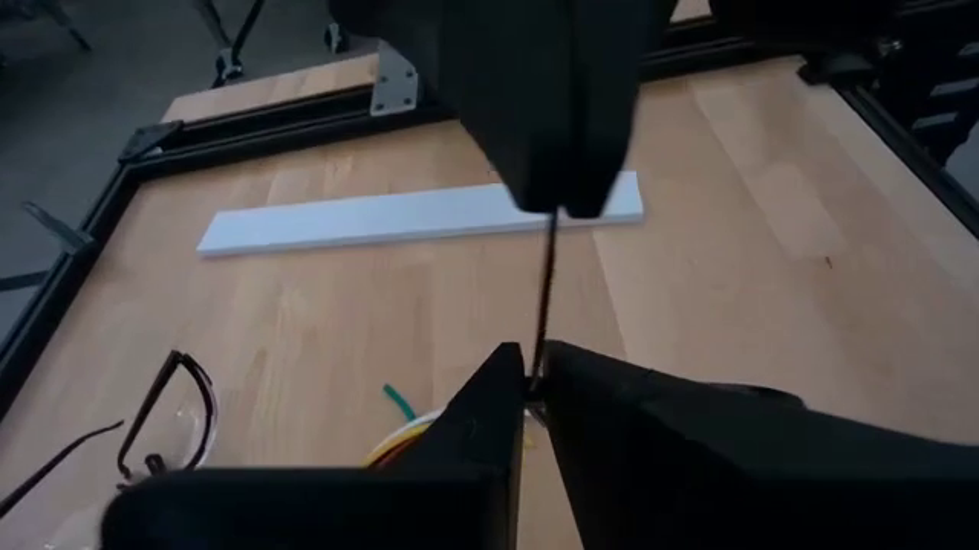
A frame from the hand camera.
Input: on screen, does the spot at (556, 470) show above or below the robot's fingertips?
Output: below
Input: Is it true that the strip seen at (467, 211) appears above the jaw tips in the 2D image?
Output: yes
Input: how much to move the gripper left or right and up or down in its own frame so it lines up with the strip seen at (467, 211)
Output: left: 3.3 cm, down: 3.5 cm
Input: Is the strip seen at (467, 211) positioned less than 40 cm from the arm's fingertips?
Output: yes
